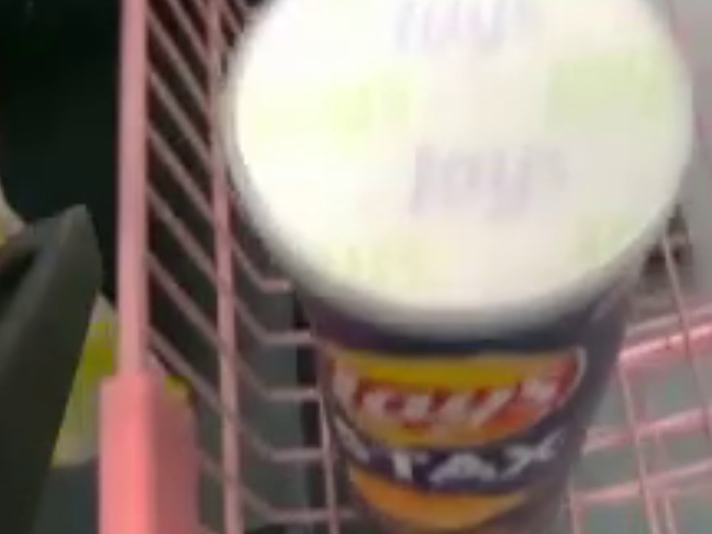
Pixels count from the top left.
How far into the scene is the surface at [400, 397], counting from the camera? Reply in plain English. Its depth is about 180 millimeters.
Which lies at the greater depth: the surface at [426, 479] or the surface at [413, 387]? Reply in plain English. The surface at [426, 479] lies farther out.
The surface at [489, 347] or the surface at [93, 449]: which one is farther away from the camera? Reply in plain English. The farther one is the surface at [93, 449].
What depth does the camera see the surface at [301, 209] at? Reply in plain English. 152 millimeters or so.
